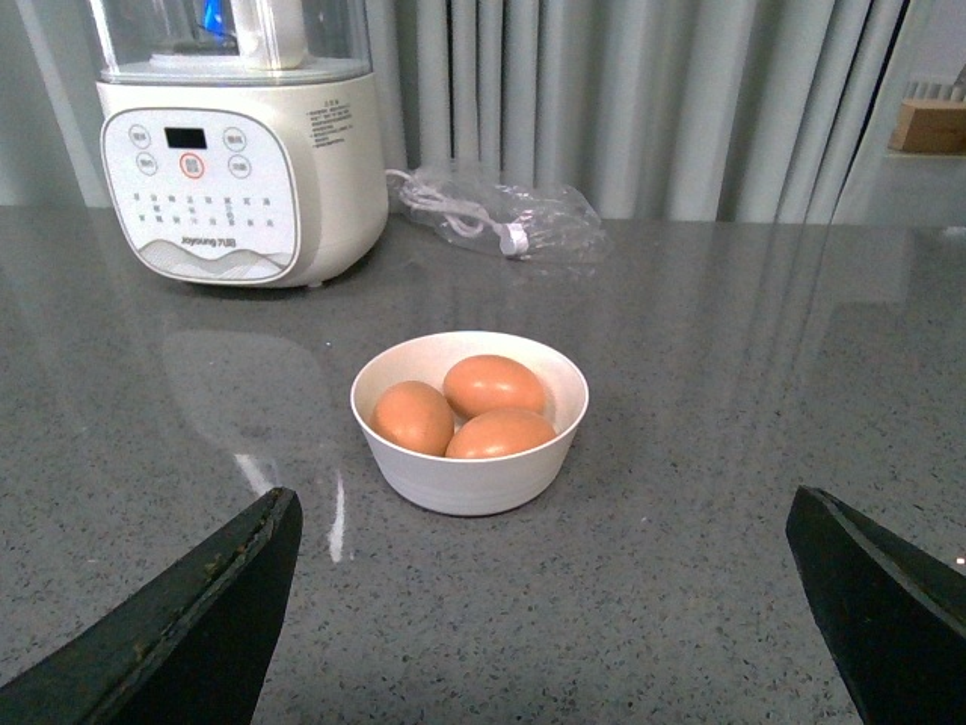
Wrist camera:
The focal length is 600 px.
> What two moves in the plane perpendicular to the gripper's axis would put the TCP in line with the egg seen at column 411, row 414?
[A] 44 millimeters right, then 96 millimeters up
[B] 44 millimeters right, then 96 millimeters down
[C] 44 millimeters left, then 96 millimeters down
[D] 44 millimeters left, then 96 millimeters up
C
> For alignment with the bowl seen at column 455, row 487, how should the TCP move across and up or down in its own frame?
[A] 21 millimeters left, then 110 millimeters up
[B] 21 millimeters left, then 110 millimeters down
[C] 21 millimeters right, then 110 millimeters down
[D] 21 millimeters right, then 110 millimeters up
B
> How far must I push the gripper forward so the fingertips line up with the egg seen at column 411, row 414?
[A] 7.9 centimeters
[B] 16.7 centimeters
B
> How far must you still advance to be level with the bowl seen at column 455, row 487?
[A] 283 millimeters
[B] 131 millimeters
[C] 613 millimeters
B
